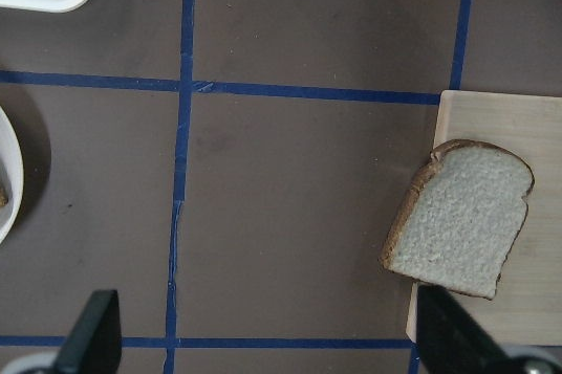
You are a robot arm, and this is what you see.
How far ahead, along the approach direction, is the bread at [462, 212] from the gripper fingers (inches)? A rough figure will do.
roughly 10 inches
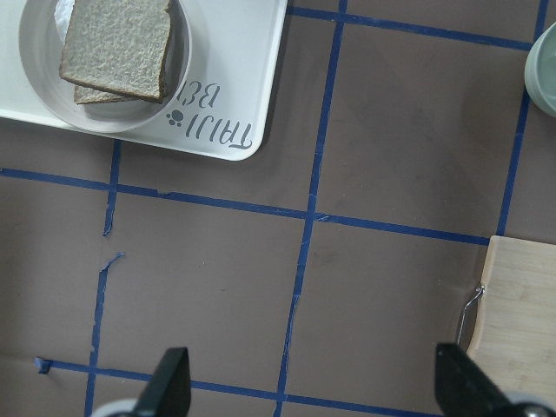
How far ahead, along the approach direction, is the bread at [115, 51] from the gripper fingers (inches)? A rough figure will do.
roughly 12 inches
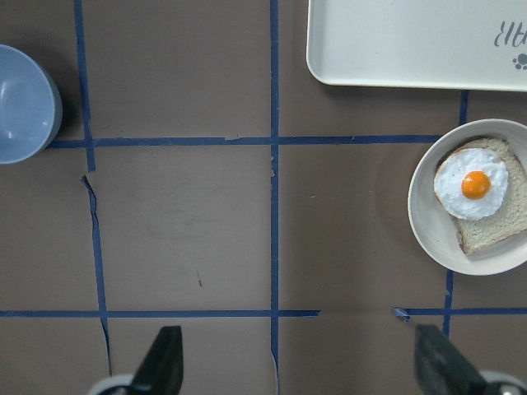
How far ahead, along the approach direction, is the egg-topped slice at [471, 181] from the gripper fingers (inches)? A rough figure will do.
roughly 12 inches
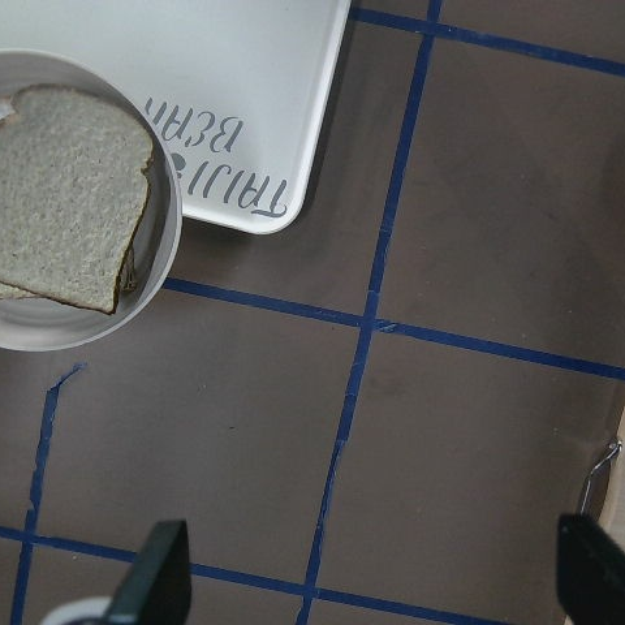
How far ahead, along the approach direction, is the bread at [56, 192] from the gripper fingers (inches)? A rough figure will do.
roughly 9 inches
